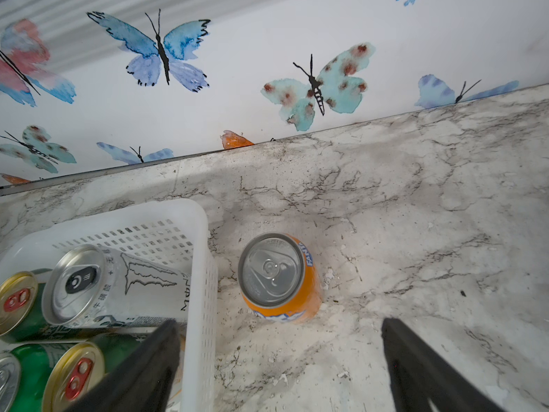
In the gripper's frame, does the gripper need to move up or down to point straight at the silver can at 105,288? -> For pointing at the silver can at 105,288, the required vertical shift in gripper coordinates is down.
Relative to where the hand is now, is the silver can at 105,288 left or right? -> Left, no doubt.
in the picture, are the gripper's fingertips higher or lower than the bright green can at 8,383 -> The gripper's fingertips are higher in the picture.
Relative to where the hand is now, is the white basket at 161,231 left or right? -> Left, no doubt.
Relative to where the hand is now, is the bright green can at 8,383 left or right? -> Left, no doubt.
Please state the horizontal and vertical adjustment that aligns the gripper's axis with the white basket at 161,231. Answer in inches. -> The gripper should go 5.2 in to the left and 2.4 in down.
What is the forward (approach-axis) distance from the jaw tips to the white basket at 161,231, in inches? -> The white basket at 161,231: 6.4 in.
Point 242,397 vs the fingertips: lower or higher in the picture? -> Point 242,397 is lower in the picture.
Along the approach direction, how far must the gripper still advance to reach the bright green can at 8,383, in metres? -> Looks like 0.042 m.
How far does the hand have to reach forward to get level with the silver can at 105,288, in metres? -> 0.062 m ahead.
